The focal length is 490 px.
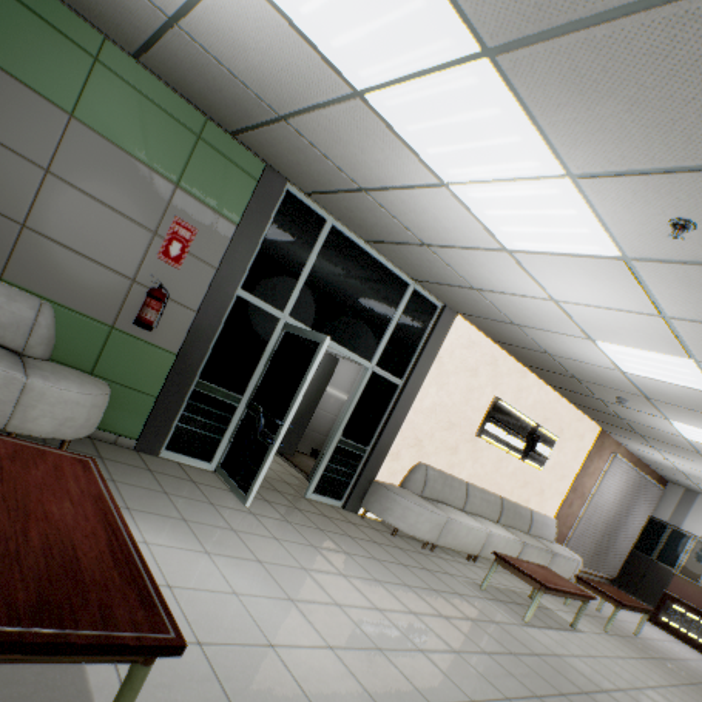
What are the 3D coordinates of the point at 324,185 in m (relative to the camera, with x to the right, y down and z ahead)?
(-0.30, -1.61, 5.13)

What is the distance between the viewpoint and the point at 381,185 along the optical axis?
15.0ft

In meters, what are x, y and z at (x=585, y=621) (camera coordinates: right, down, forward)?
(3.60, 4.22, 7.71)

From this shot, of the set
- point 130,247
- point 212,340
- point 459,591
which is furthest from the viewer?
point 459,591

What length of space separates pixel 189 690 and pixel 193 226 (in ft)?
13.5

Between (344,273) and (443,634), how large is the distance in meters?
4.09

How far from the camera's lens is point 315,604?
352 cm

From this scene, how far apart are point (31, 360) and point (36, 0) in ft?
9.03

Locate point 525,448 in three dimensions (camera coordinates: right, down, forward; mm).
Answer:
(3189, 1863, 9487)

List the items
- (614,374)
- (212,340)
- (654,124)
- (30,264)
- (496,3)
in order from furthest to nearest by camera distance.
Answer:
(614,374) → (212,340) → (30,264) → (654,124) → (496,3)

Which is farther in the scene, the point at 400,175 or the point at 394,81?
the point at 400,175

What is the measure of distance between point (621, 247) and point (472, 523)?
16.5 ft

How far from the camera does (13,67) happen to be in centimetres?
382

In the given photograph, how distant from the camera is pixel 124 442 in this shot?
16.0 ft

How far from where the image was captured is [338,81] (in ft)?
11.1

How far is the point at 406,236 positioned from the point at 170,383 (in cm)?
294

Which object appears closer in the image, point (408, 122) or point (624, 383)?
point (408, 122)

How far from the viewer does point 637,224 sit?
11.4 feet

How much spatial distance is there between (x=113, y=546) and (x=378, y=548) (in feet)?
15.0

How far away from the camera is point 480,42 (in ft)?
8.64

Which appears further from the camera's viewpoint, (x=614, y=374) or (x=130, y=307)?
(x=614, y=374)

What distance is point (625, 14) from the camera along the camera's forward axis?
2.21 metres

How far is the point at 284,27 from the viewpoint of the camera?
310 cm
